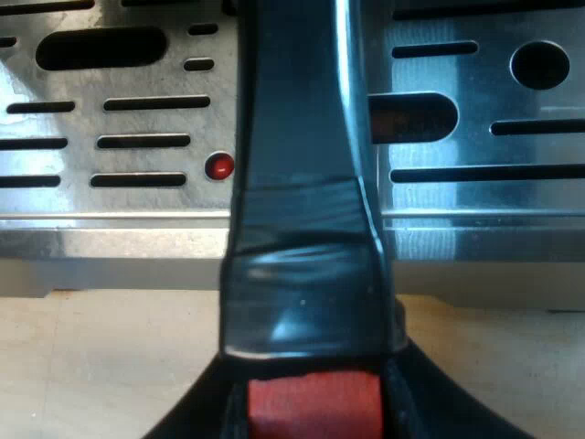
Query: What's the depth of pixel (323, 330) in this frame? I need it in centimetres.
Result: roughly 7.8 cm
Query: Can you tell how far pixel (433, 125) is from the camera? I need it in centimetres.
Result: roughly 19.3 cm
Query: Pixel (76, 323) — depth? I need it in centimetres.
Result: roughly 25.3 cm
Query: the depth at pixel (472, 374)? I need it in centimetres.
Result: roughly 21.8 cm
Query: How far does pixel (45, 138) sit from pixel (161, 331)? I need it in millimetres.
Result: roughly 92 mm
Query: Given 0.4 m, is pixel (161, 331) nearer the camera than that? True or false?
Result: true
